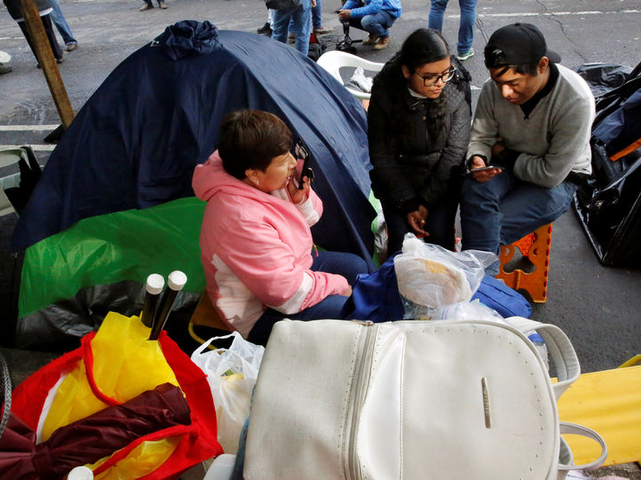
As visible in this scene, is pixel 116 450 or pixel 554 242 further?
pixel 554 242

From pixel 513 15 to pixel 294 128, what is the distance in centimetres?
524

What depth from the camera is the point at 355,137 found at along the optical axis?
316 centimetres

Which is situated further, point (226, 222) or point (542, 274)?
point (542, 274)

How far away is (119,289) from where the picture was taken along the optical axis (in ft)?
8.71

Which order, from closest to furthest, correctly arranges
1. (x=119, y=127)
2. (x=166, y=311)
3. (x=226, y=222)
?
1. (x=166, y=311)
2. (x=226, y=222)
3. (x=119, y=127)

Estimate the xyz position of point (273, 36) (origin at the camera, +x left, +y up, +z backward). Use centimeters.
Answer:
(53, 229, -574)

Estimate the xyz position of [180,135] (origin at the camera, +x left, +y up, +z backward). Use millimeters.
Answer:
(697, 521, -2558)

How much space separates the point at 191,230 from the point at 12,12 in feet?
17.0

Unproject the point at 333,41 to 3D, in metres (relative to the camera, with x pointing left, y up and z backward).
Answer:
(-0.16, 2.42, -6.21)

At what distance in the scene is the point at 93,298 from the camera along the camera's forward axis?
8.60 ft

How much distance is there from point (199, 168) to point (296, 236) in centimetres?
47

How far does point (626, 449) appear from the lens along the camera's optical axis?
1640 millimetres

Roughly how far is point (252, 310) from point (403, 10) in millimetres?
6397

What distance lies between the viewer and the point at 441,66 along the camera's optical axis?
2110mm

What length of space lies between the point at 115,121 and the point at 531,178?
2004mm

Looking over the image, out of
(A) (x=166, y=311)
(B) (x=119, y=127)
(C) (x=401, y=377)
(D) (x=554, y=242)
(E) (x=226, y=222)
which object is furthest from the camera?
(D) (x=554, y=242)

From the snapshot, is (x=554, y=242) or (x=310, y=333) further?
(x=554, y=242)

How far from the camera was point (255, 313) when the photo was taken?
209cm

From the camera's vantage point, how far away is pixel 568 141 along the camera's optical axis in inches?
82.2

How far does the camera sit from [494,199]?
226cm

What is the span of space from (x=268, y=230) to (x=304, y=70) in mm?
1506

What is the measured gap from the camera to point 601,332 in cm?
256
